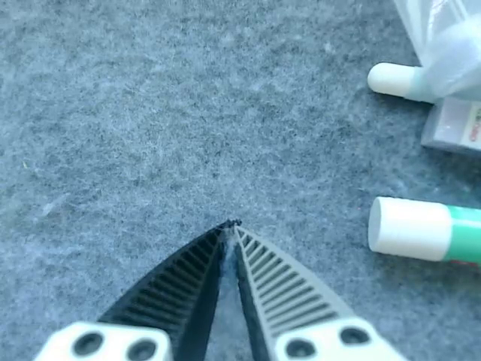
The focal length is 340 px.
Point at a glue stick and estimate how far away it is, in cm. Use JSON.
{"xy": [428, 229], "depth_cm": 10.8}
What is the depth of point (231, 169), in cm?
13.9
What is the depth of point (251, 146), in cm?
13.8
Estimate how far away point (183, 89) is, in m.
0.146
